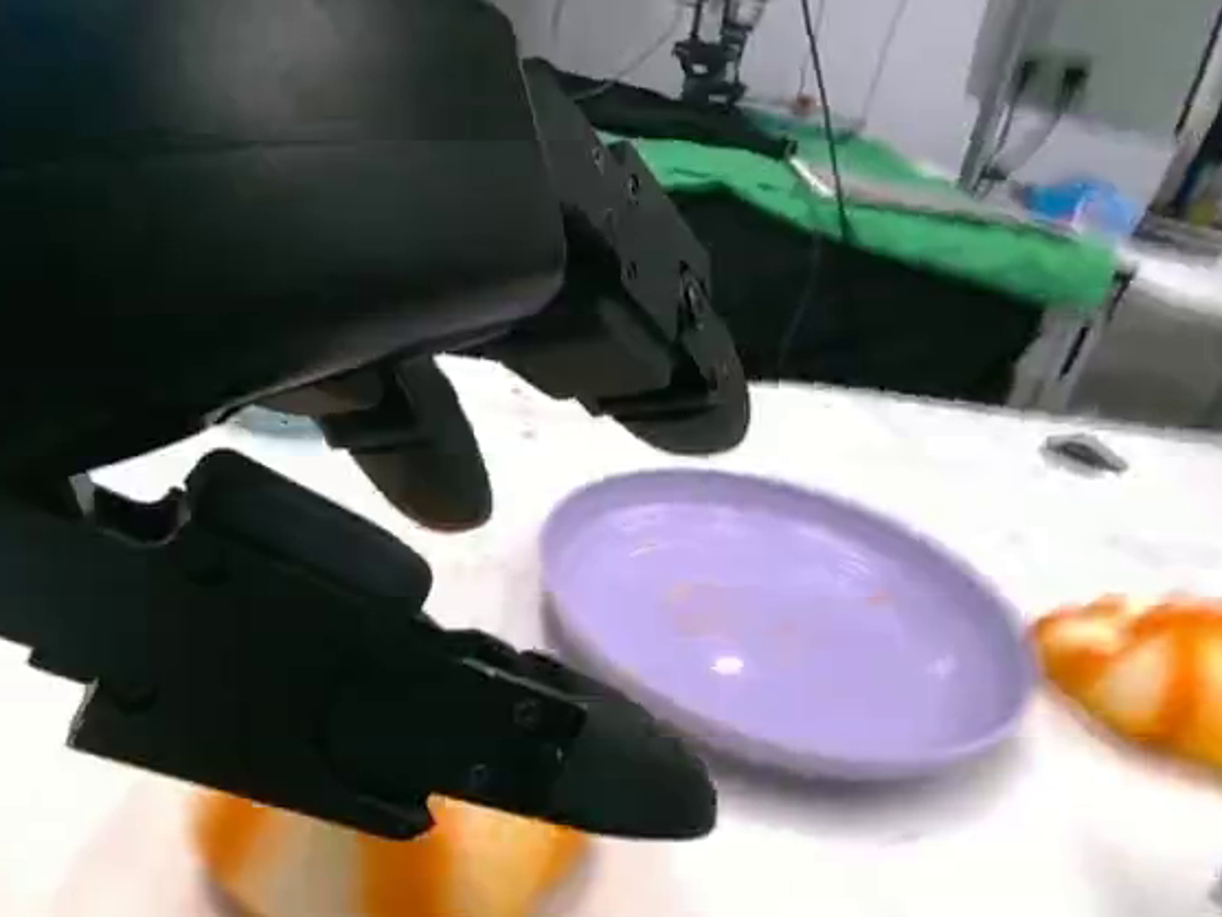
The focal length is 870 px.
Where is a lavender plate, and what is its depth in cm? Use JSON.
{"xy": [810, 637], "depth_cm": 36.1}
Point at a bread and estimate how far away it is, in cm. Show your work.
Location: (352, 904)
Endpoints: (215, 881), (544, 893)
Size in the image = √((544 − 215)² + (893 − 881)²) = 329 px
Physical size ≈ 8.3 cm
Depth = focal length × physical size ÷ size in the image = 870 × 8.3 ÷ 329 = 21.9 cm
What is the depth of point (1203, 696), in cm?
32.0
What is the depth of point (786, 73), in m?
2.012
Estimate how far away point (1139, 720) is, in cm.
33.1
